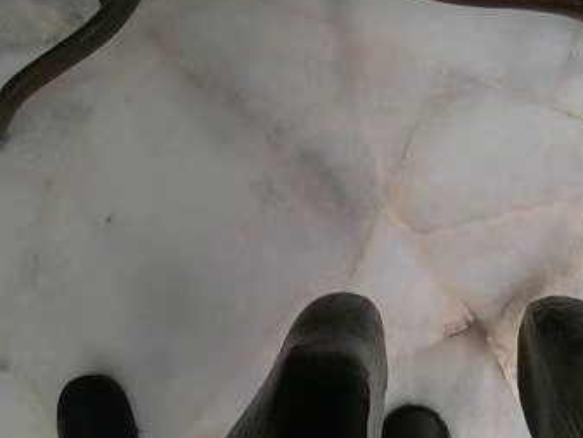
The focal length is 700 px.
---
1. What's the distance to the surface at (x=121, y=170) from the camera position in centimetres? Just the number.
70.5
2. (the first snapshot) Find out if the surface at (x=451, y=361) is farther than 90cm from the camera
no
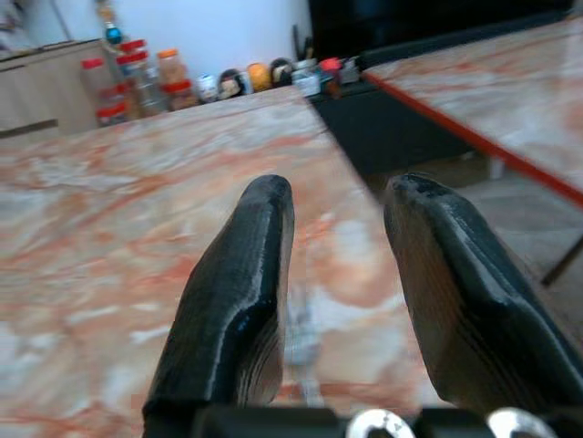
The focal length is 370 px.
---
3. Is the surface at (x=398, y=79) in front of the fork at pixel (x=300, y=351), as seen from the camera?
no
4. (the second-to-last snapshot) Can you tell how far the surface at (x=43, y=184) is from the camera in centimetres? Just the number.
71.9
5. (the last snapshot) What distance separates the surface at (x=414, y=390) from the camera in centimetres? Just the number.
17.2
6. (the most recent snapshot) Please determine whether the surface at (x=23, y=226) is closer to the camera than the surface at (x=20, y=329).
no
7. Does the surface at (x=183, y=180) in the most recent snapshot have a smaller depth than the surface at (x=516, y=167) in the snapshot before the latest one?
yes
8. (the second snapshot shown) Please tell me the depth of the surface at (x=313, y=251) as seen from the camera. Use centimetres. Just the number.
28.1
